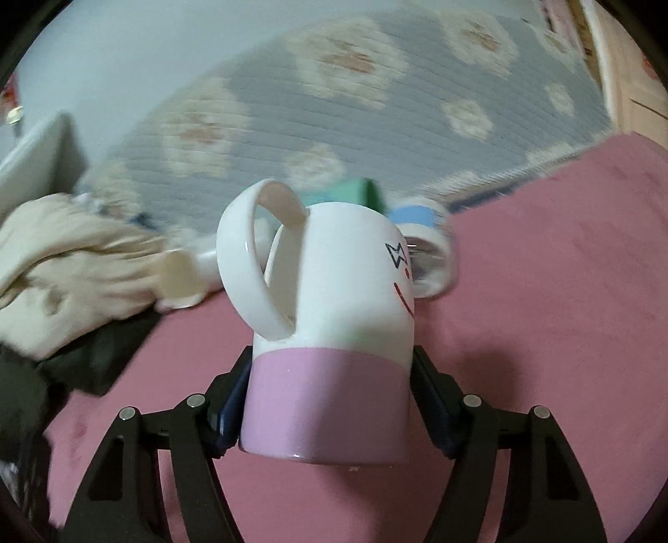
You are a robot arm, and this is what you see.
Prompt: How much distance lies between the pink blanket at pixel (x=542, y=334) and the blue-and-white cup at pixel (x=425, y=247), point to point?
1: 13 cm
2: 8 cm
Response: 1

Prompt: The point at (x=356, y=186) from the point at (x=381, y=144), distance?
1: 8 cm
2: 16 cm
Response: 2

Prompt: What distance separates the point at (x=346, y=184) from the point at (x=439, y=481)?
1: 29 cm
2: 7 cm
3: 15 cm
4: 4 cm
Response: 1

Prompt: What's the range from the camera to the pink blanket at pixel (x=542, y=334)?
1: 25 cm
2: 15 cm
Response: 2

Prompt: How far apart are the point at (x=342, y=125) and the point at (x=124, y=280) in real space, point to point?
1: 21 cm
2: 41 cm
Response: 2

Prompt: Under 36 cm from the camera, the blue-and-white cup at pixel (x=425, y=247)?
1: No
2: Yes
Response: 2

